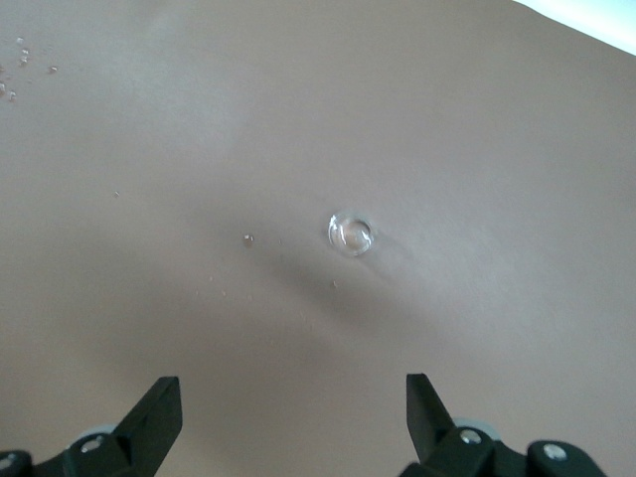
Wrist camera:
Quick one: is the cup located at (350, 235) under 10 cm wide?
Yes
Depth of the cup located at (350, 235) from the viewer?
About 48.7 cm
